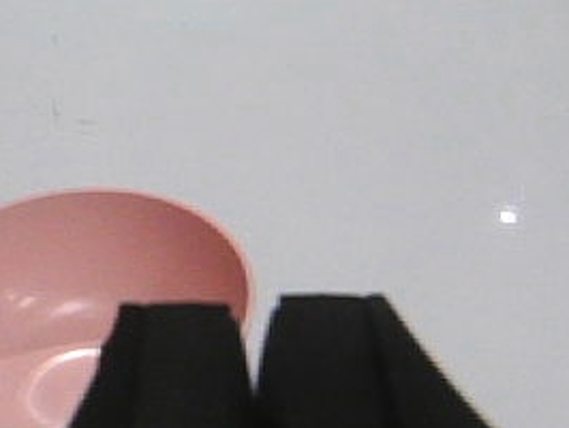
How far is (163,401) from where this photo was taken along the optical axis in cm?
9.6

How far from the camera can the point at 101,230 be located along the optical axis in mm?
447

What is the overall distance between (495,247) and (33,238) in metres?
0.222

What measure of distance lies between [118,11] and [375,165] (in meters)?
0.244

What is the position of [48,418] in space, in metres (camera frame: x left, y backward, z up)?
(0.091, -0.413, -0.078)

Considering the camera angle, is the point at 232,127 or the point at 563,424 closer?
the point at 563,424

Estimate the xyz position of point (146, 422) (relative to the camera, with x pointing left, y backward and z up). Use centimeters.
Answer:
(1.2, -9.4, -1.8)

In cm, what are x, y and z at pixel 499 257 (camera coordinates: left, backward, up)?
(-10.2, -51.3, -2.0)

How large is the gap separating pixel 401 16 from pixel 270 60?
110mm

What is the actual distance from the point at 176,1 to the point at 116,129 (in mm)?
167

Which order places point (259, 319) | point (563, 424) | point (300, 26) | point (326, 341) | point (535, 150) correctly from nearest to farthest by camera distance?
point (326, 341)
point (563, 424)
point (259, 319)
point (535, 150)
point (300, 26)

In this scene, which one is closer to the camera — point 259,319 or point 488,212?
point 259,319

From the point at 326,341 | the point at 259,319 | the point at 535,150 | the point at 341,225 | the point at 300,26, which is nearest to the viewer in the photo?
the point at 326,341

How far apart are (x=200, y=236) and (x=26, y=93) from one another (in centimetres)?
23.8

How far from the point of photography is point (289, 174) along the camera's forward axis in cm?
56.2

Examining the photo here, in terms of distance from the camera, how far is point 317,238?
520mm

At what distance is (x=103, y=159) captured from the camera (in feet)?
1.866

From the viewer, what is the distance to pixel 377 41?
685 millimetres

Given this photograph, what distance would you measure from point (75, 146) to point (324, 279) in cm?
17.1

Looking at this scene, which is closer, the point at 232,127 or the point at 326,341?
the point at 326,341

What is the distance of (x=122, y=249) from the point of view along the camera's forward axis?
1.472 feet

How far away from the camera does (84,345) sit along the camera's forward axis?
1.442 feet

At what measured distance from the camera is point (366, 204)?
0.544 meters
